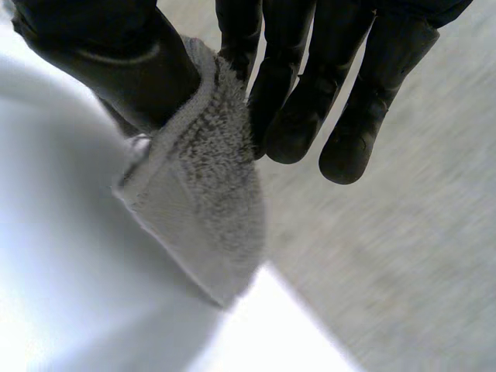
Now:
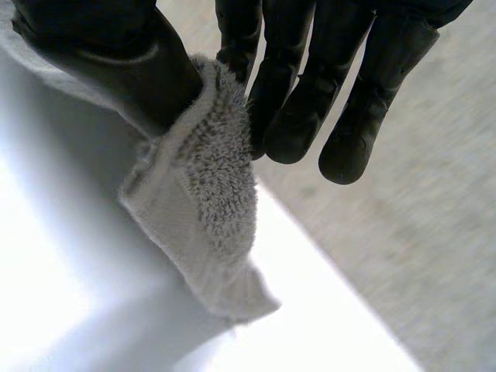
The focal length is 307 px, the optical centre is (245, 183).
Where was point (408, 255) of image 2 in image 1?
[389, 304]
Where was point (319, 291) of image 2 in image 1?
[300, 348]
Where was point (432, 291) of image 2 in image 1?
[415, 342]
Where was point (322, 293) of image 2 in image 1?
[303, 349]
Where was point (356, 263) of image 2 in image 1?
[336, 312]
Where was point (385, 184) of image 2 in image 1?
[363, 231]
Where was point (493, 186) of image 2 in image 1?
[467, 234]
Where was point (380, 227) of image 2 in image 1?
[360, 275]
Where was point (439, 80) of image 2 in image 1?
[410, 129]
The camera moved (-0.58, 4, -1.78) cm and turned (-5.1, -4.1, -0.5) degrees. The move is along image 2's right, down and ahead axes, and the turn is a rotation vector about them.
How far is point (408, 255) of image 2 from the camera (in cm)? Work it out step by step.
Match in image 1: (389, 304)
Lens distortion: small
Without the rotation = (389, 304) rotated by (5.1, 4.1, 0.5) degrees = (411, 279)
Shift in y = 279 - 255 = 24 px
Pixels from centre = 279 - 183 = 96 px
Depth = (focal length * move down - pixels from centre * move ahead) / shift = (307 * 4 - 96 * (-1.78)) / 24 = (1228 - (-170.88)) / 24 = 1398.88 / 24 = 58.3 cm
